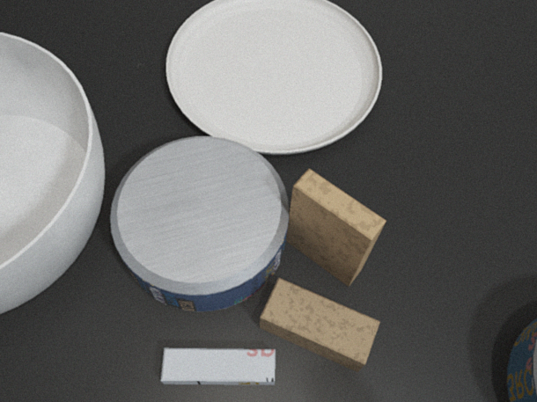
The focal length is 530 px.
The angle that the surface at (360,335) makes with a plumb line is 90 degrees.
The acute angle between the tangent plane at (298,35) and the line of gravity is 90 degrees.
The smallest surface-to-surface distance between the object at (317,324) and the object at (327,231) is 1.7 centimeters.
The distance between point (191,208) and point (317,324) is 7.9 centimeters.
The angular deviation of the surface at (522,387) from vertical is 0 degrees.
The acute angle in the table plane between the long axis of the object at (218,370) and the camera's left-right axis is 1 degree.
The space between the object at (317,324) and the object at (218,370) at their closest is 0.8 centimeters.
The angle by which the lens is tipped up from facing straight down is 28 degrees.
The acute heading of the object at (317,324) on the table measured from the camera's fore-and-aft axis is 69 degrees.
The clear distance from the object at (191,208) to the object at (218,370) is 1.9 centimeters.
